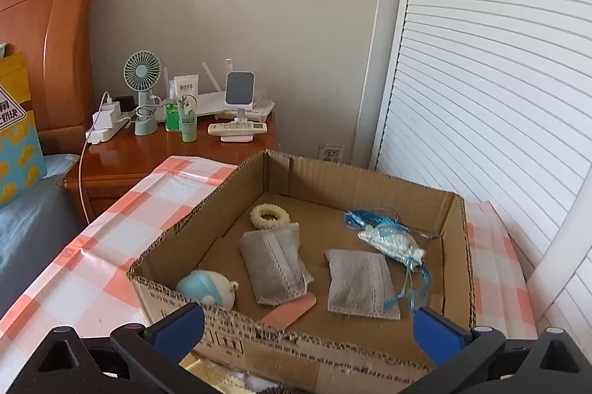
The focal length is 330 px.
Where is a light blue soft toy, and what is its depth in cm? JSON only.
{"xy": [209, 286], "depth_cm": 24.7}
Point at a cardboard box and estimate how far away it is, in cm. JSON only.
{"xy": [251, 326], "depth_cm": 20.0}
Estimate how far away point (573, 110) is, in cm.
29.9
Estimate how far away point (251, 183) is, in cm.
39.6
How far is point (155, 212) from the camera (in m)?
0.41
